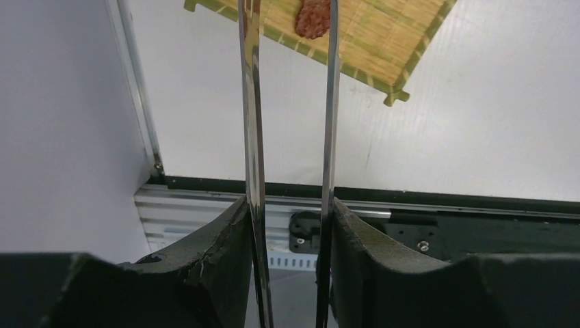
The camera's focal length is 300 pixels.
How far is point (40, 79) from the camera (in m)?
0.242
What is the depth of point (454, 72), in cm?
28.8
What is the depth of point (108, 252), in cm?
36.6
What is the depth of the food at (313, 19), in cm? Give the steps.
Real span ≈ 2.9 cm
Edge pixels: (296, 19), (330, 19)
Span in the image = 330 - 296 = 34 px
Distance = focal length × real span / span in the image = 300 × 2.9 / 34 = 25.6 cm
